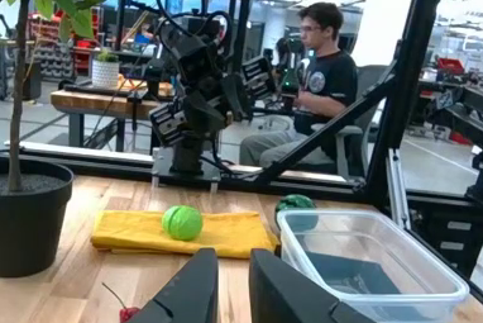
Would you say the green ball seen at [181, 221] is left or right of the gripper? Left
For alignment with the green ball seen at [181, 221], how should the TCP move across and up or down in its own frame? Left: 3.9 centimetres / down: 15.3 centimetres
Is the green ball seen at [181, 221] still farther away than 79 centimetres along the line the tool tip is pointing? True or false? False
